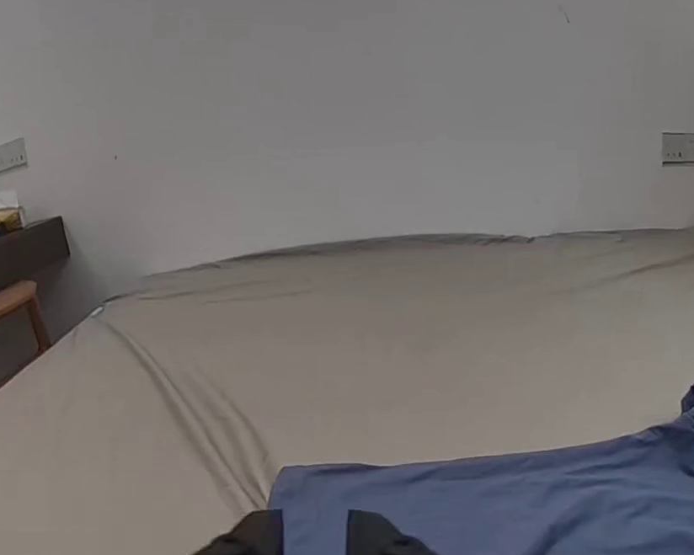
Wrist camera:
Depth to the surface at x=24, y=316, please.
Options: 145.9cm | 258.4cm
145.9cm
What is the distance between the camera and the surface at x=653, y=259?
Options: 55.5cm | 102.7cm
102.7cm
Camera-to-surface at x=515, y=266 range?
Options: 201.7cm | 108.4cm
108.4cm
Is the surface at x=456, y=458 nearer than 70cm to the camera or not?
Options: Yes | No
Yes
Quick one: depth of the surface at x=175, y=297?
Options: 55.2cm | 116.7cm | 246.9cm
116.7cm
